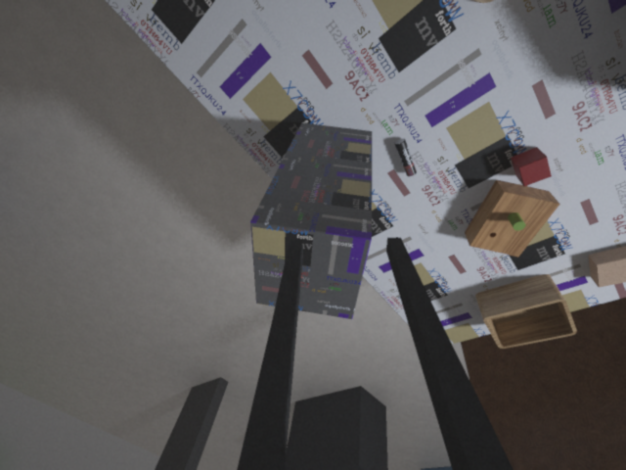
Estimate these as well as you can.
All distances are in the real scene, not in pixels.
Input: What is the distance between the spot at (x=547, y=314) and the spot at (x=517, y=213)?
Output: 0.258 m
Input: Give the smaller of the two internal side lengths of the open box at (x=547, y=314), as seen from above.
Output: 0.085 m
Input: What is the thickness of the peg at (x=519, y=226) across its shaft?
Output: 0.014 m
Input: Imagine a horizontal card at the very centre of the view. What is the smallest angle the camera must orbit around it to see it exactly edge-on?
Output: 51 deg
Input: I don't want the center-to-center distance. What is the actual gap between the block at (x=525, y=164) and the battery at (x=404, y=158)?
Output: 0.115 m
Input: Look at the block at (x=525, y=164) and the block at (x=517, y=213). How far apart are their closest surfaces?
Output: 0.010 m
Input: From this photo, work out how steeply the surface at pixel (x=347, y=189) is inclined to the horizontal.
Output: 90 deg
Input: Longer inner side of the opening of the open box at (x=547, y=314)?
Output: 0.107 m
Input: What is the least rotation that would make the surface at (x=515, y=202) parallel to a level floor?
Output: 0 deg
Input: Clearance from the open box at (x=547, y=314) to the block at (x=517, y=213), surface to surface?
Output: 0.088 m
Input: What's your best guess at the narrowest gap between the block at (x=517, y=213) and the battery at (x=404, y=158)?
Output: 0.106 m
